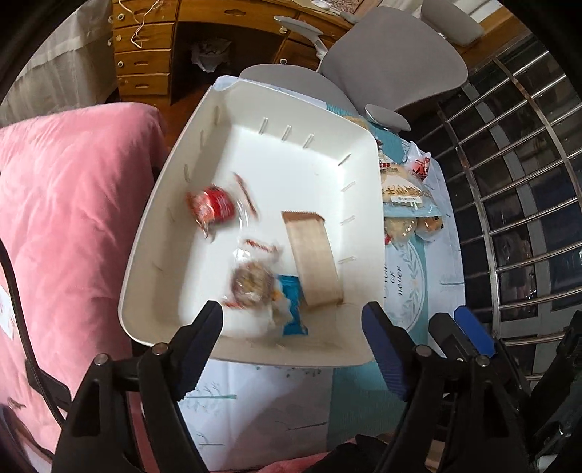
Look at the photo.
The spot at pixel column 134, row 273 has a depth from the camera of 15 cm.
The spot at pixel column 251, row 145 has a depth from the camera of 32 cm.
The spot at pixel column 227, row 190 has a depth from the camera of 28 cm.
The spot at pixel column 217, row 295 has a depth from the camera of 25 cm.
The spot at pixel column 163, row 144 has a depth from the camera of 51 cm.
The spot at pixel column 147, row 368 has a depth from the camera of 6 cm.
